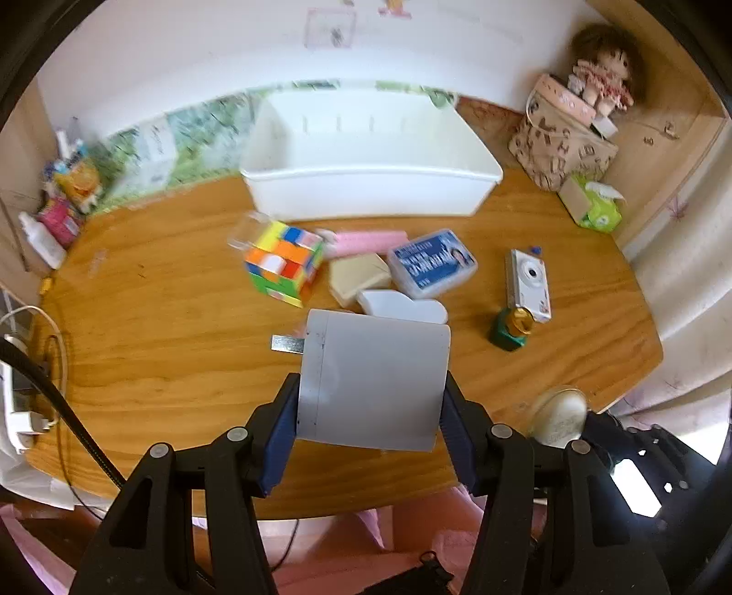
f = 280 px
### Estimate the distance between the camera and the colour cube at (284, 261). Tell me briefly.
It's 243 millimeters away.

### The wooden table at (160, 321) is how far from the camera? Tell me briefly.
Estimated at 257 millimeters.

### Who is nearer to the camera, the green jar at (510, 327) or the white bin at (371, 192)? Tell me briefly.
It's the green jar.

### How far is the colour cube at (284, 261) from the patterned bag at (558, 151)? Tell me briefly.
Looks like 507 millimeters.

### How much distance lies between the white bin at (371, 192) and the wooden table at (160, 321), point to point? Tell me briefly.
Straight line: 283 millimeters.

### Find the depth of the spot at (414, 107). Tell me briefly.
Estimated at 409 millimeters.

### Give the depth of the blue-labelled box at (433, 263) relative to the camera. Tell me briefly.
That's 285 millimeters.

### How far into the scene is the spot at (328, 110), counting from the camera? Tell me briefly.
It's roughly 394 millimeters from the lens.

